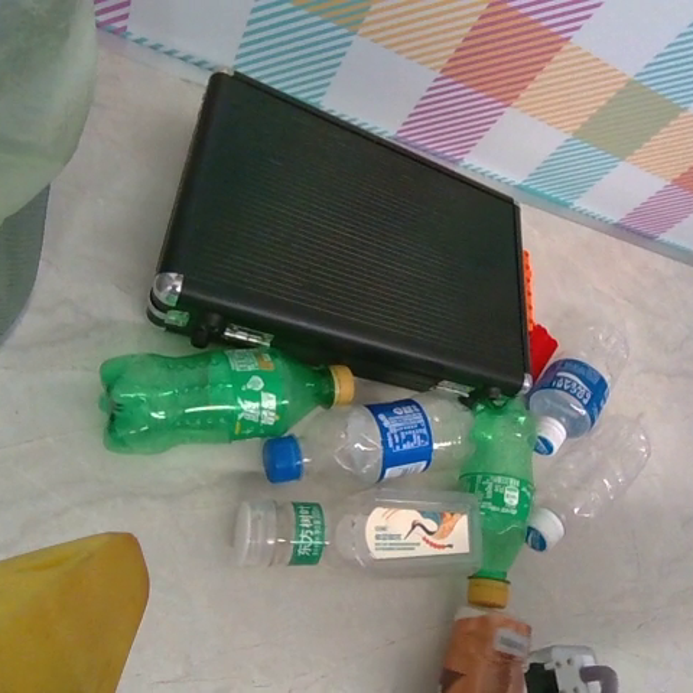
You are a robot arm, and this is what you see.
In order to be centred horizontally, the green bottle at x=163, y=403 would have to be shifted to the right.
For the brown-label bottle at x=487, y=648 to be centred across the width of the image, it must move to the left.
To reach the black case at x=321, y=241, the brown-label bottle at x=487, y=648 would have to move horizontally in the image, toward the left.
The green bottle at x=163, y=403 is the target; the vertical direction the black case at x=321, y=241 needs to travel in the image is down.
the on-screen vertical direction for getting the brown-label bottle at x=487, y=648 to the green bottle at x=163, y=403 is up
